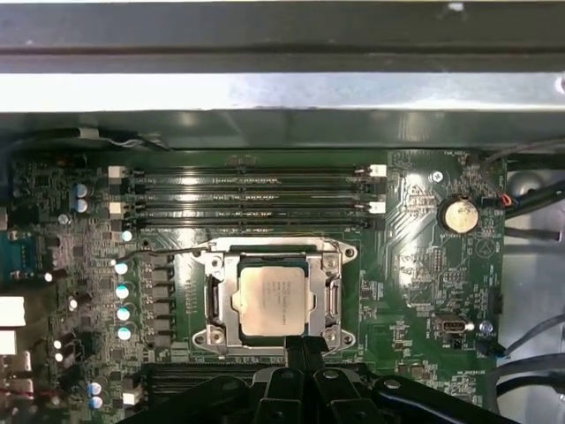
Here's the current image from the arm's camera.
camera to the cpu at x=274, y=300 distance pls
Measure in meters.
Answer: 0.21 m.
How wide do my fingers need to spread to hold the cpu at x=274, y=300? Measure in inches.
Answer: 2 in.
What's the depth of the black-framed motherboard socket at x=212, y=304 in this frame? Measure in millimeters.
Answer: 217 mm.
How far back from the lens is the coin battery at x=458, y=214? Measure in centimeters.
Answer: 21 cm.
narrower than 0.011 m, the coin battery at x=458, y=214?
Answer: No.
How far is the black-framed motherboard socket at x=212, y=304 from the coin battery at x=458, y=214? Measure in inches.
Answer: 6 in.
